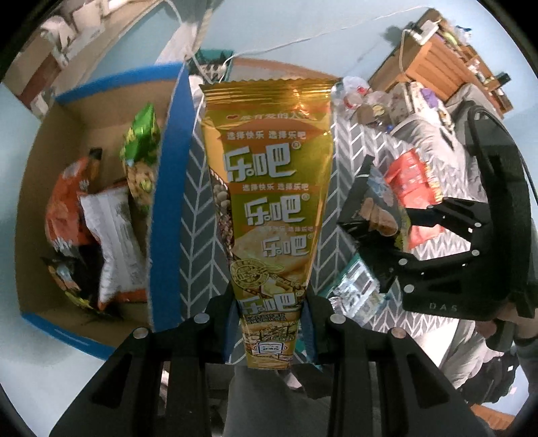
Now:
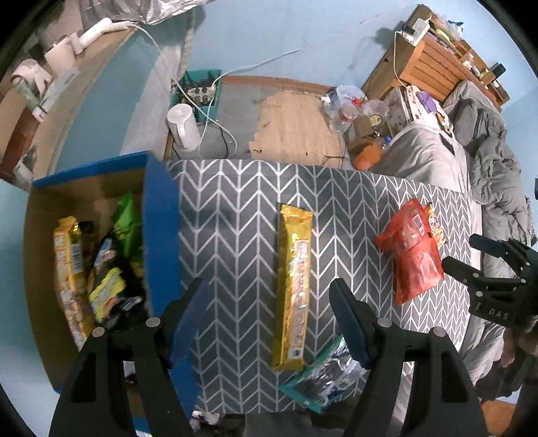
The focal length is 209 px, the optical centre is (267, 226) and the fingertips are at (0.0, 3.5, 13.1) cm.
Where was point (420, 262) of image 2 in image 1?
[419, 207]
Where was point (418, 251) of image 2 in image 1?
[416, 196]
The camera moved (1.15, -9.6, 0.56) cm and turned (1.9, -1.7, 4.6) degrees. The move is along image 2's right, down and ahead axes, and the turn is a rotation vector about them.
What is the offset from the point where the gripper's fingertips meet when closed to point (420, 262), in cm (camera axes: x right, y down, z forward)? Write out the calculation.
In image 1: (419, 207)
Lens distortion: too large to triangulate
Depth by eye ≈ 25.2 cm
Right of the camera ≈ 23.4 cm
Down from the camera ≈ 5.5 cm
From the fingertips = (right, down, depth) − fingertips = (23.4, 5.5, 25.2) − (0.0, 3.5, 13.1) = (23.4, 2.0, 12.1) cm
Between the fingers? no
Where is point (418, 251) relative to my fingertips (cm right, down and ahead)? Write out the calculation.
In image 1: (416, 196)
Lens distortion: too large to triangulate
Depth by eye ≈ 25.3 cm
Right of the camera ≈ 22.9 cm
Down from the camera ≈ 3.8 cm
From the fingertips = (right, down, depth) − fingertips = (22.9, 3.8, 25.3) − (0.0, 3.5, 13.1) = (22.9, 0.3, 12.2) cm
Between the fingers? no
